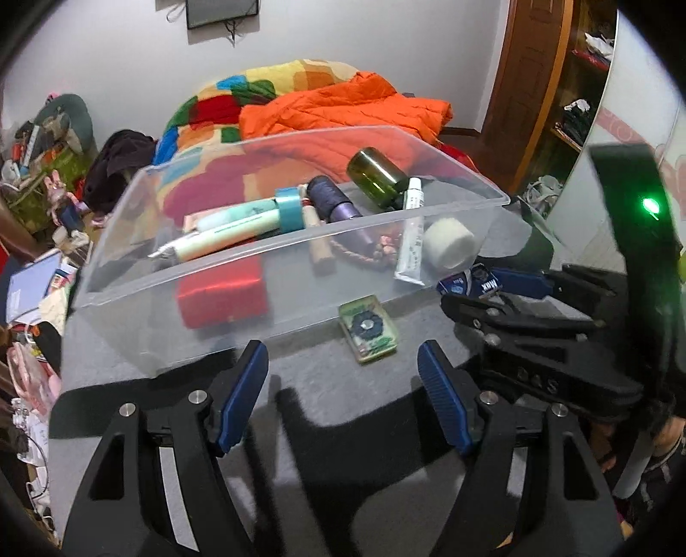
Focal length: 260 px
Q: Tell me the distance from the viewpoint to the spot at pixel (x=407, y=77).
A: 1481mm from the camera.
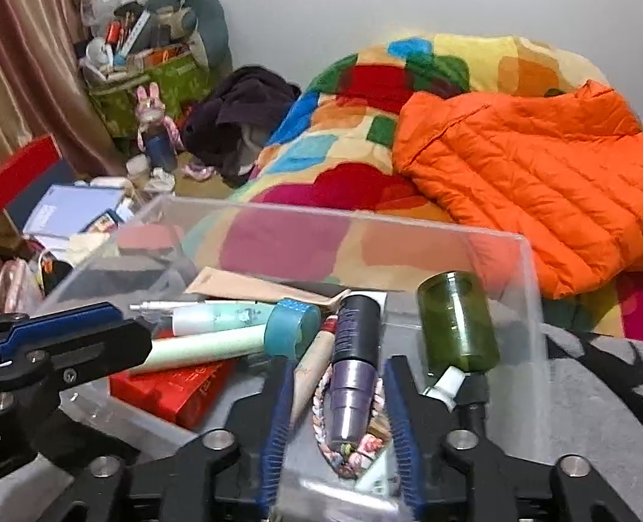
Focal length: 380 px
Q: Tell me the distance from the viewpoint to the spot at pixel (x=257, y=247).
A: 264mm from the camera.
